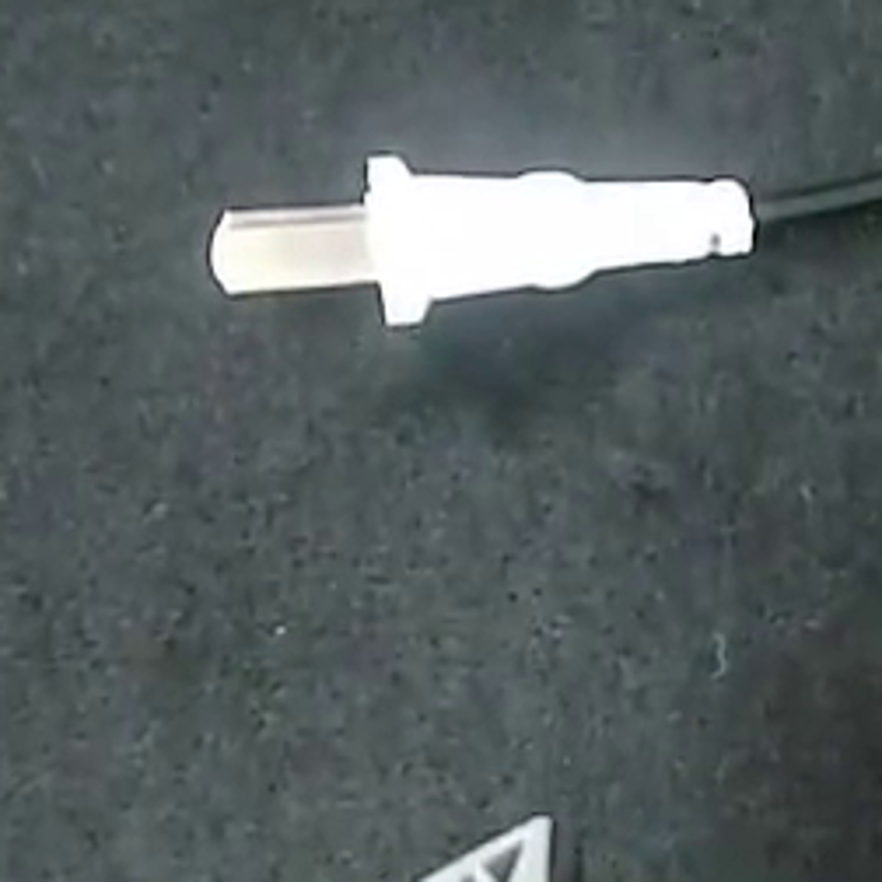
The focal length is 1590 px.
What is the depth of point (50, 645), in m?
0.169
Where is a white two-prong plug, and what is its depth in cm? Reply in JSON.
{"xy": [481, 232], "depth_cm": 16.0}
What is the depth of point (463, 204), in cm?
16.1
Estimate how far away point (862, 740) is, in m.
0.163
